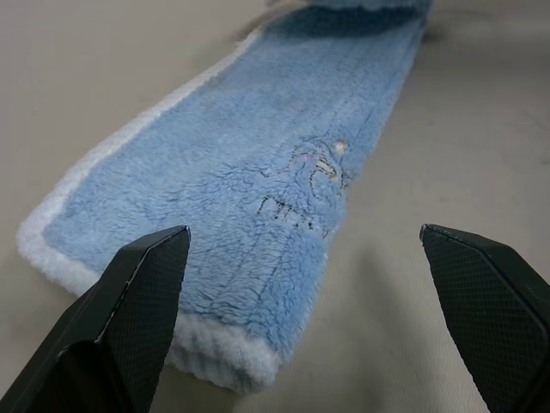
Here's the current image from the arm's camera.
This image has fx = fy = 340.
From the lens, the spot at pixel (339, 201) is about 0.139 metres away.
Of the pair the spot at pixel (347, 188) and the spot at pixel (278, 213), the one farther out is the spot at pixel (347, 188).
Weighing the spot at pixel (279, 196) against the spot at pixel (512, 392) for camera distance, the nearer is the spot at pixel (512, 392).
